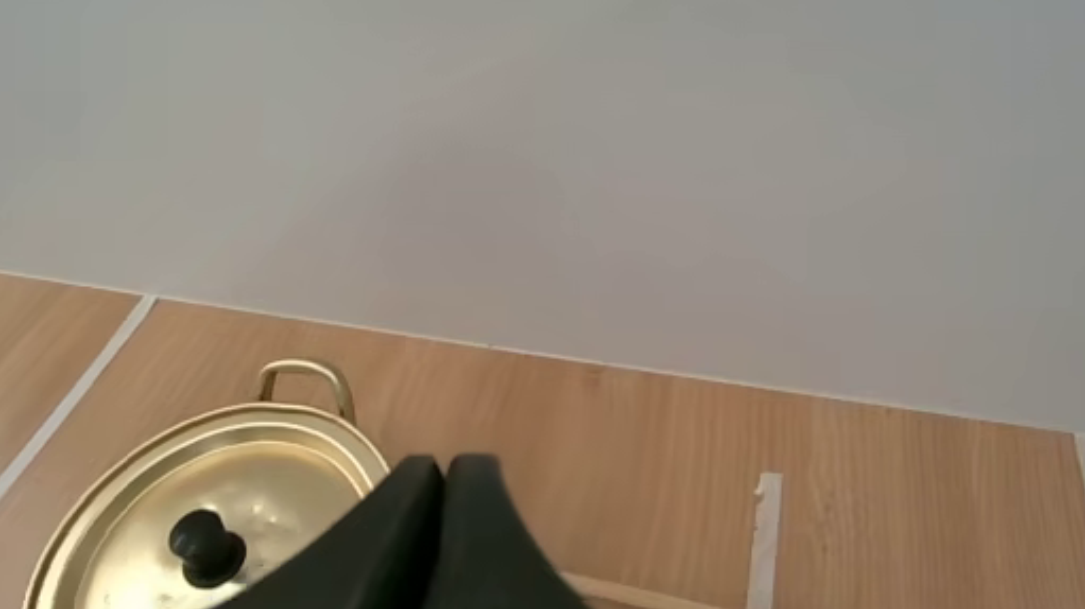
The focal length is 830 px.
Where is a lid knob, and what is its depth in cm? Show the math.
Position in the image: (211, 552)
Edge pixels: (177, 522), (231, 576)
Apparent span = √((231 − 177)² + (576 − 522)²) = 76 px
Real span ≈ 3.3 cm
Distance from the camera = focal length × real span / apparent span = 830 × 3.3 / 76 = 36.0 cm
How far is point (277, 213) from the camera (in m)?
0.507
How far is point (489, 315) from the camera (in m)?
0.520
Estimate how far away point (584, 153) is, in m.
0.409
